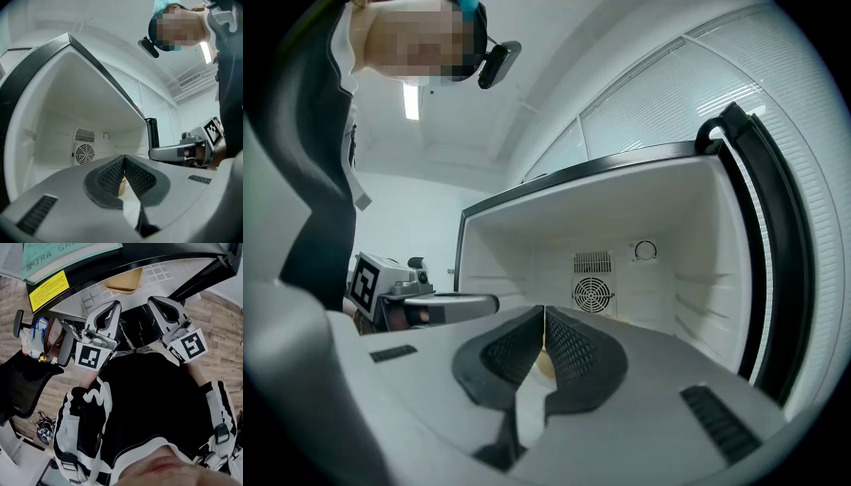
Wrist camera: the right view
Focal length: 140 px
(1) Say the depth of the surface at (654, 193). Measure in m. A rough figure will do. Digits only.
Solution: 0.14
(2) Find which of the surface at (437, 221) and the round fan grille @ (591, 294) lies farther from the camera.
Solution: surface at (437, 221)
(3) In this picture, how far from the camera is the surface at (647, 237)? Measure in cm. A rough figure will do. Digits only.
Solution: 28
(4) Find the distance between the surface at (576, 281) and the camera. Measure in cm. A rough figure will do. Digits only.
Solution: 34
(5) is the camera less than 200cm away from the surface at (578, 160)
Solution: Yes.
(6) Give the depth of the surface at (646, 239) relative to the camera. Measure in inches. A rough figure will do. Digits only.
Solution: 11
